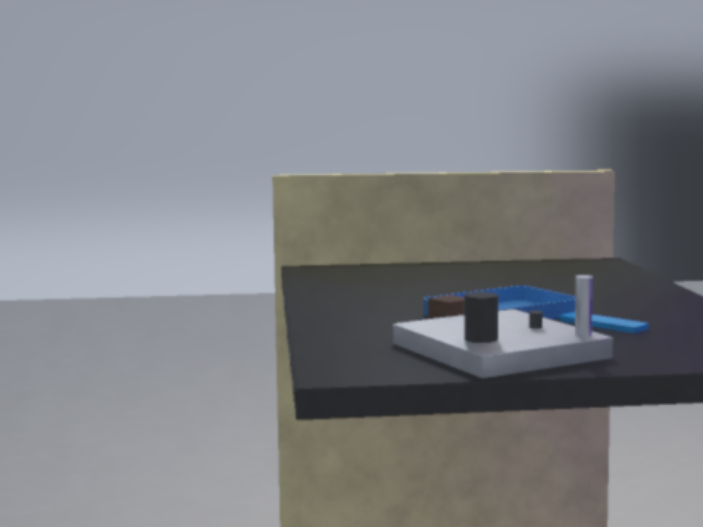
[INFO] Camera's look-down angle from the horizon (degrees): 9
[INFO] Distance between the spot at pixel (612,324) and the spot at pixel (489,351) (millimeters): 251
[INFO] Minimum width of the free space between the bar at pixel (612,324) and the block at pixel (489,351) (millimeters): 68
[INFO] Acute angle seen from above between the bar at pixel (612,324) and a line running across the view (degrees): 46
